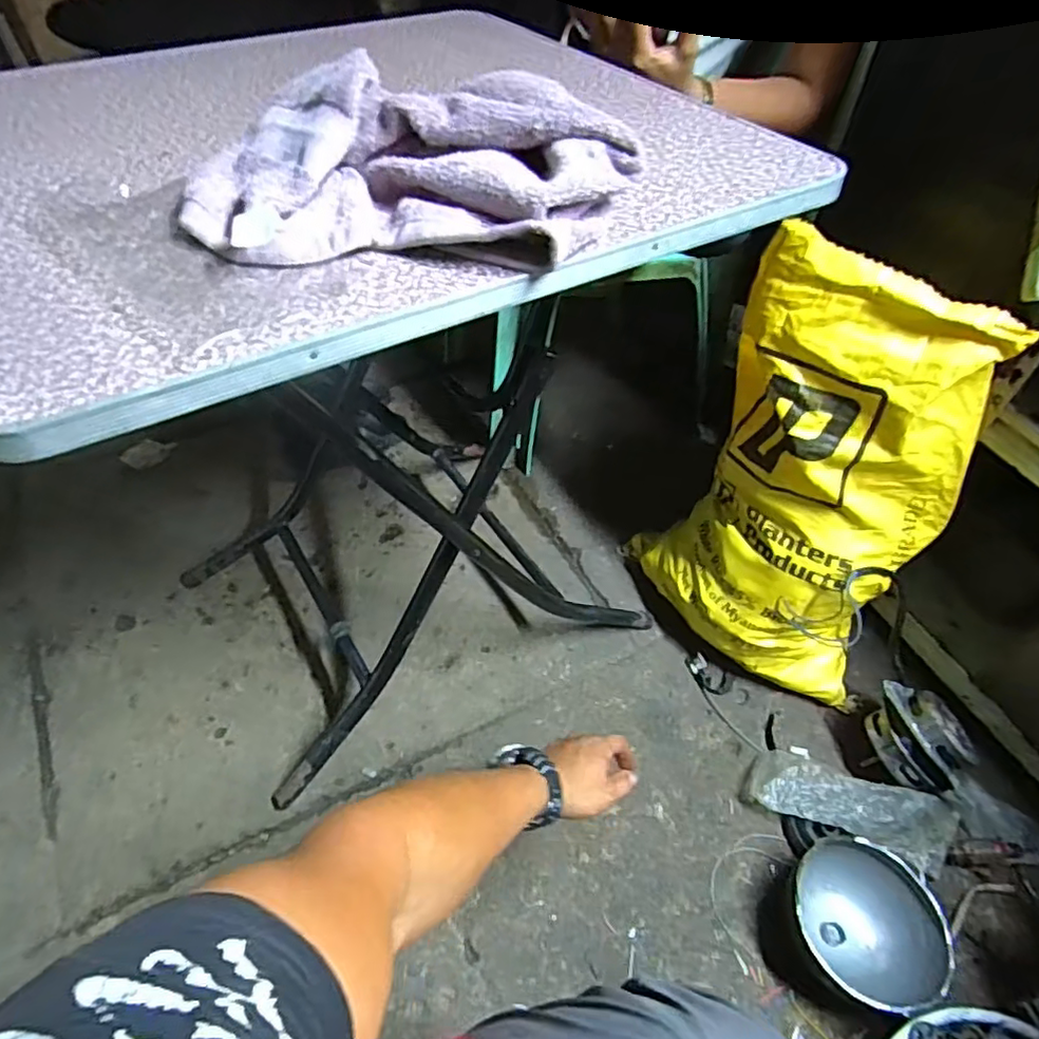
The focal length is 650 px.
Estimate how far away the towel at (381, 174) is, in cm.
40.2
